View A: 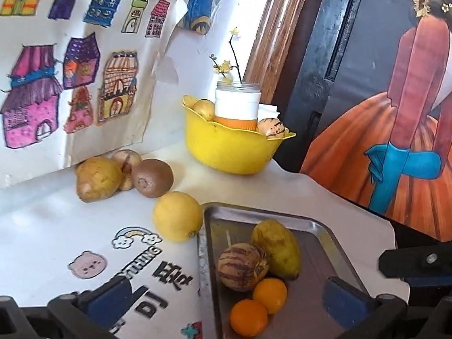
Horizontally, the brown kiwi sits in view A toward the left.
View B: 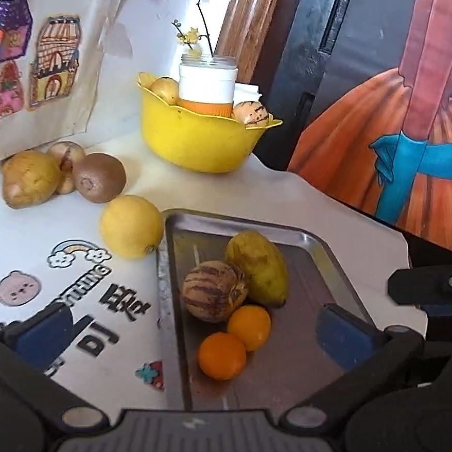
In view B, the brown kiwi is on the left.
